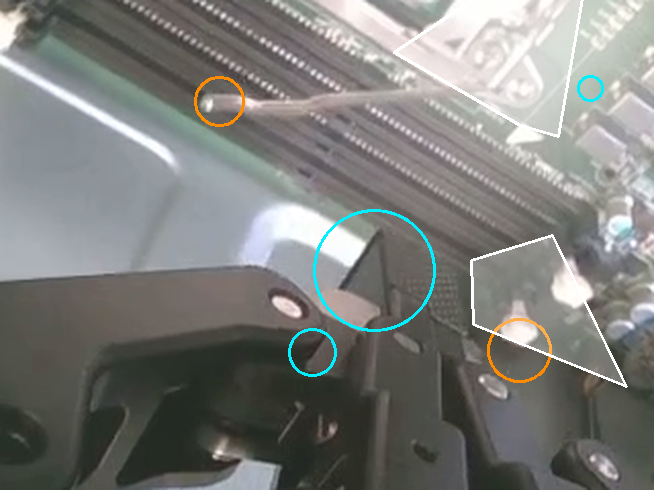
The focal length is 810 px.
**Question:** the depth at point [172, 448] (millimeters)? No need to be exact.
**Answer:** 102 millimeters.

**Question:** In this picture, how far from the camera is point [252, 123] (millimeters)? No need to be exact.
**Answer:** 205 millimeters.

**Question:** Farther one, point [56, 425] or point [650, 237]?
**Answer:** Point [650, 237].

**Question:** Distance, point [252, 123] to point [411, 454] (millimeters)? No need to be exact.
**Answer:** 132 millimeters.

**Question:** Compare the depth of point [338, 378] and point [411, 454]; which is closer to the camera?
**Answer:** Point [411, 454].

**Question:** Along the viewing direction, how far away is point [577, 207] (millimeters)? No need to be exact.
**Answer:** 197 millimeters.

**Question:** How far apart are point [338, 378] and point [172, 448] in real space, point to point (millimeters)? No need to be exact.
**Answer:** 24 millimeters.

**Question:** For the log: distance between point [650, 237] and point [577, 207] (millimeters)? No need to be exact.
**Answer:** 23 millimeters.

